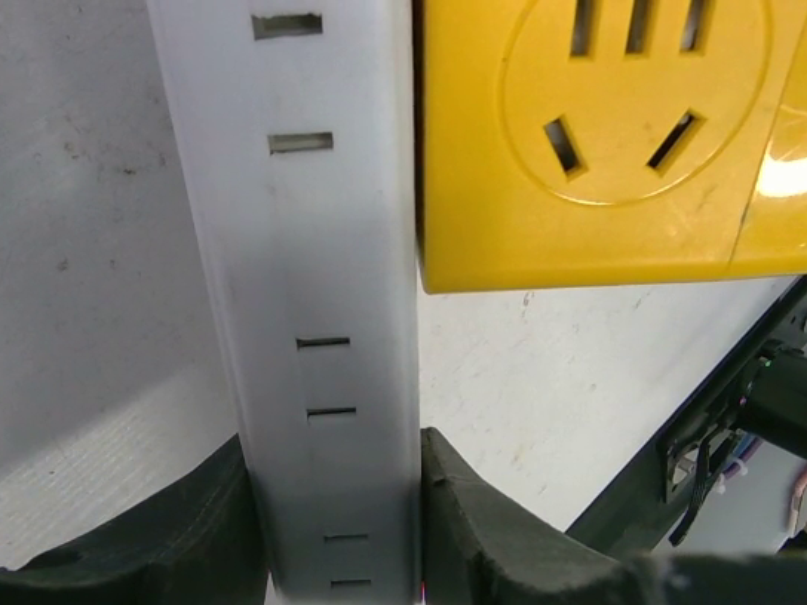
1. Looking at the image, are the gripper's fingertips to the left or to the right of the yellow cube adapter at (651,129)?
Left
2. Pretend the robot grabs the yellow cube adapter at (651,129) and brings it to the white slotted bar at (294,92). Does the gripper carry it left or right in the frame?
Left
